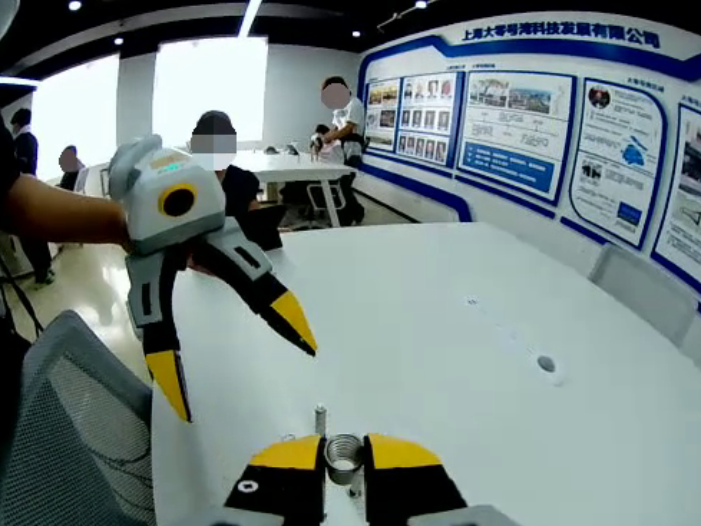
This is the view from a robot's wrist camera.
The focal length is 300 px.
point (198, 59) range from camera: 329 centimetres
sensor-to-point (410, 346) distance: 46 centimetres
distance from camera to point (159, 83): 319 centimetres
point (447, 212) depth estimate: 307 centimetres
depth to point (93, 295): 176 centimetres
point (427, 198) depth estimate: 336 centimetres
